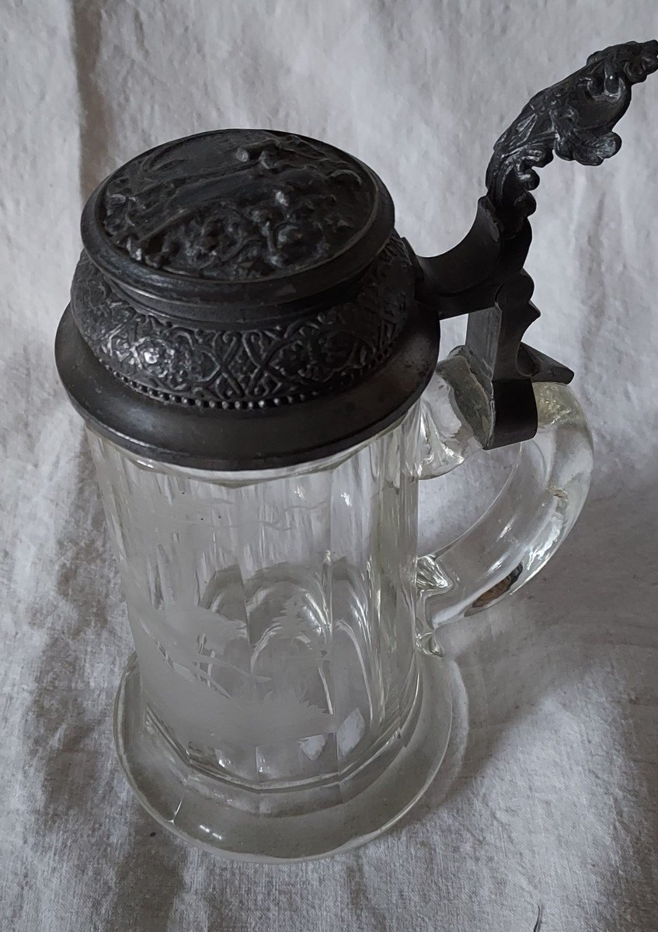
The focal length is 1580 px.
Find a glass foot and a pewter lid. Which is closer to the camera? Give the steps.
Glass foot: at (288, 809), depth ≈ 43.0 cm
Pewter lid: at (243, 303), depth ≈ 33.2 cm
Depths: 33.2 < 43.0
Answer: pewter lid
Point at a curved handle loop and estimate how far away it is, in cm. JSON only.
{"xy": [516, 504], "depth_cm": 42.6}
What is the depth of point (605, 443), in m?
0.540
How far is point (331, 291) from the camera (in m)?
0.339
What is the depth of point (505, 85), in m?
0.509
